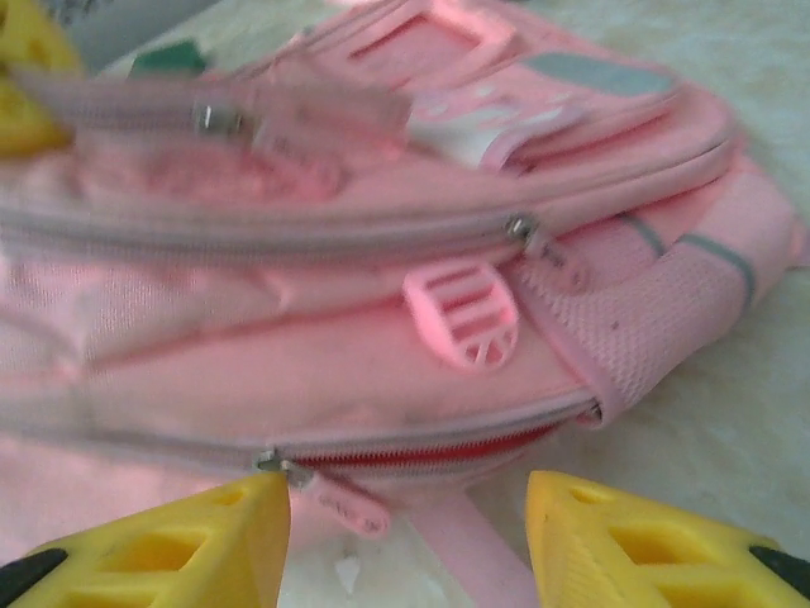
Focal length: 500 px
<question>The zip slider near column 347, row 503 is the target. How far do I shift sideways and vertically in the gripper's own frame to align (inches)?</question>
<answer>0.7 inches to the left; 1.8 inches down</answer>
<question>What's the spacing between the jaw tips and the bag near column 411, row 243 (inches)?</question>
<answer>3.5 inches</answer>
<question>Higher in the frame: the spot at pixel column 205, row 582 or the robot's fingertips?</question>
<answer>the robot's fingertips</answer>
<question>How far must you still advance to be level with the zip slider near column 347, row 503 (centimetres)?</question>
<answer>4.2 centimetres</answer>
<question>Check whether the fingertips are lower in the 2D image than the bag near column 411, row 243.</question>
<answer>yes</answer>
